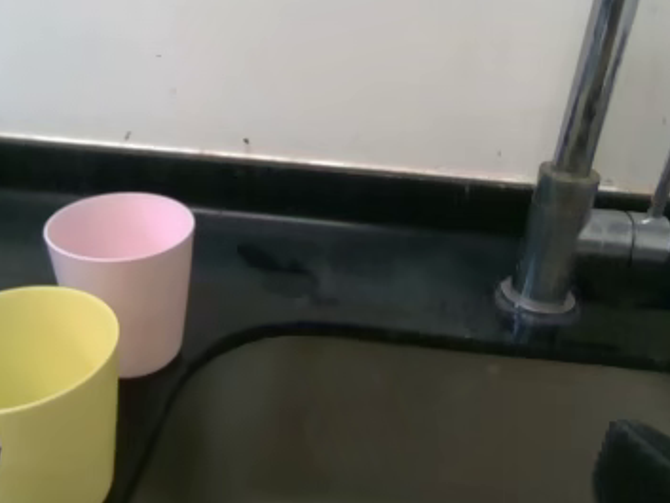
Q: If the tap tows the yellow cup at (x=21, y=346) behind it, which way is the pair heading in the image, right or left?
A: right
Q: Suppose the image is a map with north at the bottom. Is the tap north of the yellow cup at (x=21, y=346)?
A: no
